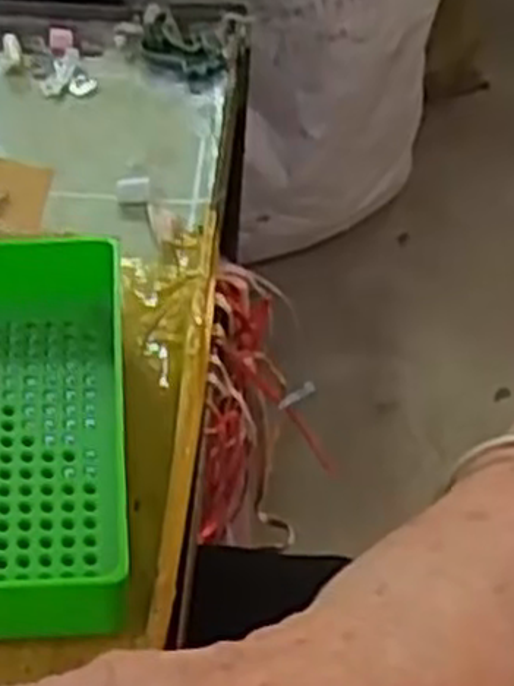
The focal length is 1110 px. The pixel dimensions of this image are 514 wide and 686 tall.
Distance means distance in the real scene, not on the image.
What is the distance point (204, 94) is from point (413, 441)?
2.743 feet

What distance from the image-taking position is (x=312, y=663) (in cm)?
20.6

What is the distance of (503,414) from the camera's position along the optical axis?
137.6 centimetres

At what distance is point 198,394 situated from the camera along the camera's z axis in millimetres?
388

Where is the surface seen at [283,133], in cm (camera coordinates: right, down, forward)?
(2.6, -21.9, 125.9)

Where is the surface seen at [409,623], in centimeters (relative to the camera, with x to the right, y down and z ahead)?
(3.1, 5.6, 22.0)

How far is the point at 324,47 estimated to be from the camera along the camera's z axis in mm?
1186

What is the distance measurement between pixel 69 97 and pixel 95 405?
19.1cm

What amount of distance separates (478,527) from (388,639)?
4.4 cm

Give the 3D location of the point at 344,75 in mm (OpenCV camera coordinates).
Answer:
(86, -267, 1213)

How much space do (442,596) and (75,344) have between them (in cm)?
20.8

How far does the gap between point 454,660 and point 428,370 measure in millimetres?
1208

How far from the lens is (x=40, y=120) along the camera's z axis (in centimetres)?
50.9

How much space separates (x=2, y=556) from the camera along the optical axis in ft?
1.099

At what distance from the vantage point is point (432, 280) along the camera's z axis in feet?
4.990

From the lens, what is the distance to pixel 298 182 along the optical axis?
1.318 m

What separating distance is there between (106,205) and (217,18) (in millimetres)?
117

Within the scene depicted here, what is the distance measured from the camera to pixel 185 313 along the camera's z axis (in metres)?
0.424
